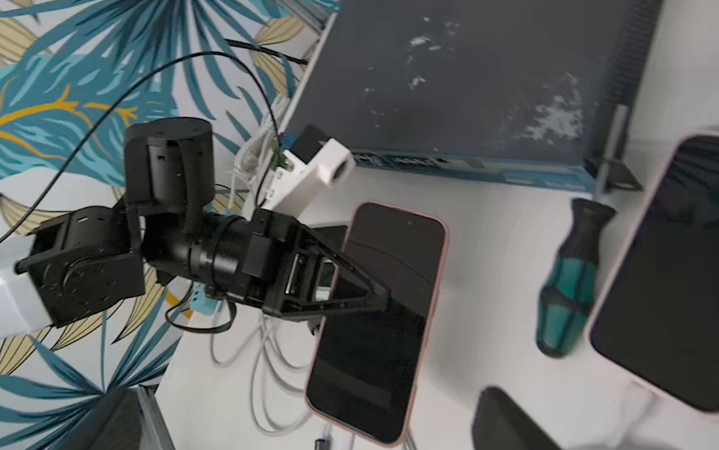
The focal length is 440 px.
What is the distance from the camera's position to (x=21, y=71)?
573 mm

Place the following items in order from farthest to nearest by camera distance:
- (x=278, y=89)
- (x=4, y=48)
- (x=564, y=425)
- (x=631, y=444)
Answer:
(x=278, y=89) > (x=4, y=48) > (x=564, y=425) > (x=631, y=444)

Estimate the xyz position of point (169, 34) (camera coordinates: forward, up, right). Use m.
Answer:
(0.695, 0.310, -0.333)

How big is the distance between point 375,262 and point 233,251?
110 millimetres

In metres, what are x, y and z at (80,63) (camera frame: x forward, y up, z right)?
(0.619, 0.238, -0.445)

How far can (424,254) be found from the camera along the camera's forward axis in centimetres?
33.5

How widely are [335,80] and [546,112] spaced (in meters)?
0.328

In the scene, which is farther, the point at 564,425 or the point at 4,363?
the point at 4,363

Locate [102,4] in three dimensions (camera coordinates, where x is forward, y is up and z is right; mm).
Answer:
(621, 330, -416)

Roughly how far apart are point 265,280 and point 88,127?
1.694ft

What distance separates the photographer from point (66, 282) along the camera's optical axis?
294 millimetres

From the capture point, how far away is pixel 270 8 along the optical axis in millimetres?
802

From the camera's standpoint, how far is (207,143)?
31.5cm

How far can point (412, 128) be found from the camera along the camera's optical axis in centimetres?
44.7

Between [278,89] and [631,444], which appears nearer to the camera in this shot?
[631,444]

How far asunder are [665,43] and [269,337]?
1.575 feet

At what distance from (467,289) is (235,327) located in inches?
14.37

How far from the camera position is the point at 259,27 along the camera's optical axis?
794 millimetres

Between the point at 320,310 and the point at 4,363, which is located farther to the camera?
the point at 4,363

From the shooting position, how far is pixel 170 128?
30.0 cm

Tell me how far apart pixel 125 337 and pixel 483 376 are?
2.101 ft

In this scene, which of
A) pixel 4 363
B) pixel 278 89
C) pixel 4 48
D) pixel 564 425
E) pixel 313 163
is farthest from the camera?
pixel 278 89

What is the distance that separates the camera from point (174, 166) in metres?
0.292
